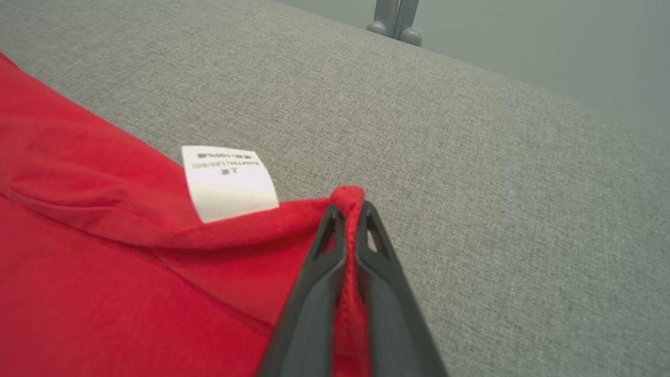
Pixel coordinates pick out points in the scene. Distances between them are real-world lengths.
From pixel (589, 302) to pixel (169, 229) it is 19.5 cm.
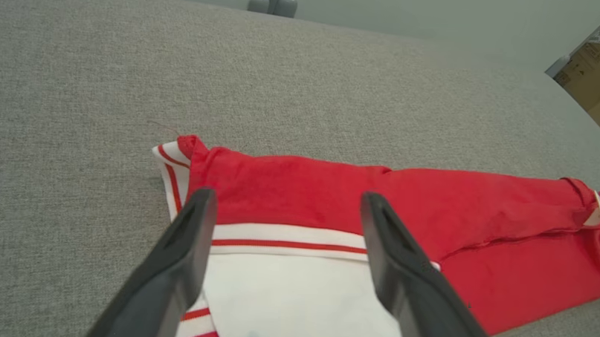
From pixel (519, 283) to pixel (334, 53) it is 26.0 cm.
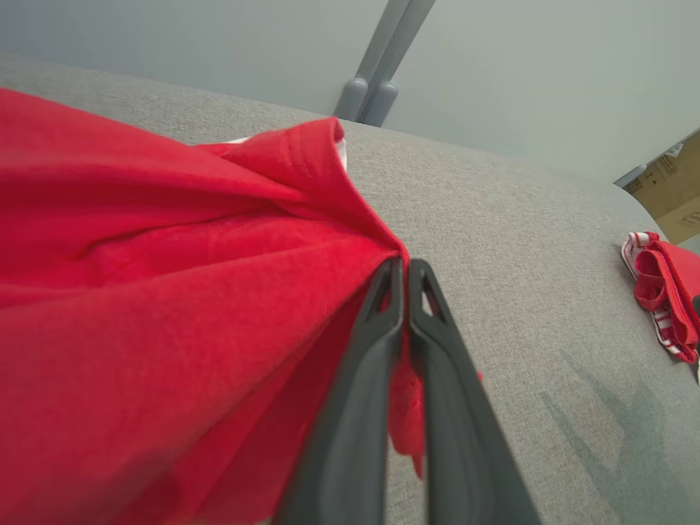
From pixel (699, 480) to pixel (415, 37) it is 58.8 cm.
